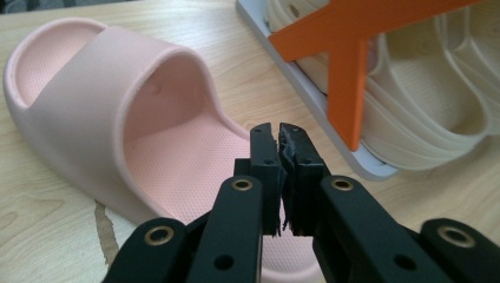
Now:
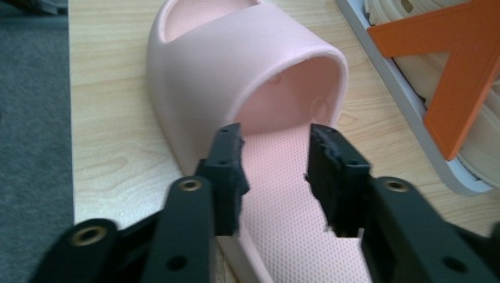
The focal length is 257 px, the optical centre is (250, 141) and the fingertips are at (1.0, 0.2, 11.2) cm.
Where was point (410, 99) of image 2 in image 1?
[314, 97]
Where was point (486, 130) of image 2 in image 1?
[375, 116]
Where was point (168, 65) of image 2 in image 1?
[40, 126]
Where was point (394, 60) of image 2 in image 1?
[297, 63]
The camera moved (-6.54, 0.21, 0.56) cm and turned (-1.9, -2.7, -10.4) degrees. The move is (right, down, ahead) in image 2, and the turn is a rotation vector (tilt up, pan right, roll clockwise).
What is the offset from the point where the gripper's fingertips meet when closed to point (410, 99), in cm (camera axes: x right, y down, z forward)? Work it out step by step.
Match in image 1: (314, 97)
Lens distortion: small
Without the rotation = (314, 97) rotated by (1.9, 2.7, 10.4) degrees = (335, 101)
Shift in x = 335 - 410 = -75 px
Pixels from centre = 335 - 250 = 85 px
Depth = (focal length * move right - pixels from centre * move ahead) / shift = (257 * (-6.54) - 85 * 0.56) / (-75) = (-1680.78 - 47.6) / (-75) = -1728.38 / (-75) = 23.0 cm
Right of the camera ~ 14.5 cm
Down from the camera ~ -3.8 cm
From the fingertips = (right, down, depth) - fingertips = (14.5, -3.8, 23.0) - (1.0, 0.2, 11.2) = (13.5, -4.0, 11.8) cm
Between the fingers? no
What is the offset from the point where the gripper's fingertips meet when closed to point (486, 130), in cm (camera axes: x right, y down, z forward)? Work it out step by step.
Match in image 1: (375, 116)
Lens distortion: small
Without the rotation = (375, 116) rotated by (1.9, 2.7, 10.4) degrees = (394, 131)
Shift in x = 394 - 486 = -92 px
Pixels from centre = 394 - 250 = 144 px
Depth = (focal length * move right - pixels from centre * move ahead) / shift = (257 * (-6.54) - 144 * 0.56) / (-92) = (-1680.78 - 80.64) / (-92) = -1761.42 / (-92) = 19.1 cm
Right of the camera ~ 17.8 cm
Down from the camera ~ -0.9 cm
From the fingertips = (right, down, depth) - fingertips = (17.8, -0.9, 19.1) - (1.0, 0.2, 11.2) = (16.8, -1.1, 7.9) cm
Between the fingers? no
